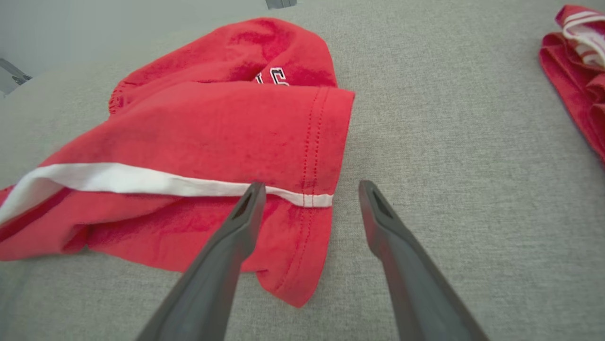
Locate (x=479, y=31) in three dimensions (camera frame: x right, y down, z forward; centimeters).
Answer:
(15.9, -12.1, 19.8)

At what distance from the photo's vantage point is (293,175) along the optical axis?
119 mm

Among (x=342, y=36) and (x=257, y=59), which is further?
(x=342, y=36)

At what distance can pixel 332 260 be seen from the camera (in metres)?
0.134

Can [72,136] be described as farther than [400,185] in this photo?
Yes

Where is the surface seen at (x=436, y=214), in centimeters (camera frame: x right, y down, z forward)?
(7.9, 2.7, 13.3)

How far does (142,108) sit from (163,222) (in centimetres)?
7.5

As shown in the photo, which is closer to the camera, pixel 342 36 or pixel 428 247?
pixel 428 247

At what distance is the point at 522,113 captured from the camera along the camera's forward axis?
15.1 centimetres

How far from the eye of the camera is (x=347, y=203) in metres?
0.146

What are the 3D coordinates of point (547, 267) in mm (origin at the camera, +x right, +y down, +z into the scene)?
(127, 51, 112)

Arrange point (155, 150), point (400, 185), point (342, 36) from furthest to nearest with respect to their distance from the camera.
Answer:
point (342, 36) > point (400, 185) > point (155, 150)

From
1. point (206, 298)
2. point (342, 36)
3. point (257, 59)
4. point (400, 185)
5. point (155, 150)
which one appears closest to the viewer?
point (206, 298)

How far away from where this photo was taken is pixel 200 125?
11.7cm

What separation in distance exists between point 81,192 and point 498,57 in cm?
31.2

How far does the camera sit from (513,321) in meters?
0.106

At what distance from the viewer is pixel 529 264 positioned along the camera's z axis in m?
0.114

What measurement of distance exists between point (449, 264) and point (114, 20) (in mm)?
912

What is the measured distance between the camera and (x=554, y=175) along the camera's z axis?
130mm

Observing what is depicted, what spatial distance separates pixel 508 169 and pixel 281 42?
17.1 centimetres

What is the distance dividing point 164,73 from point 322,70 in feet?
0.436

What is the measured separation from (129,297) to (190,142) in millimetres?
119

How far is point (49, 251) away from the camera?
0.488 ft
